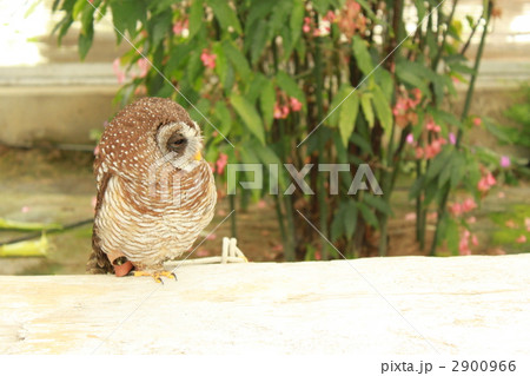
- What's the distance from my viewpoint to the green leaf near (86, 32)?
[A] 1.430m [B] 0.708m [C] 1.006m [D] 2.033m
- D
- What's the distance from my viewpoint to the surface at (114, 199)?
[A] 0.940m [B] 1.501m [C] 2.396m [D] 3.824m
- B
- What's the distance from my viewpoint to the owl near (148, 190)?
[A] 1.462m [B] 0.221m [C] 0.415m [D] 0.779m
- A
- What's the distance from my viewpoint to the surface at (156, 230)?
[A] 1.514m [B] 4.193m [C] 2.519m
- A
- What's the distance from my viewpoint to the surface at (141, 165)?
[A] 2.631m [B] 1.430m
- B
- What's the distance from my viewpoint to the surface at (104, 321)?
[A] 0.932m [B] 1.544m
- B
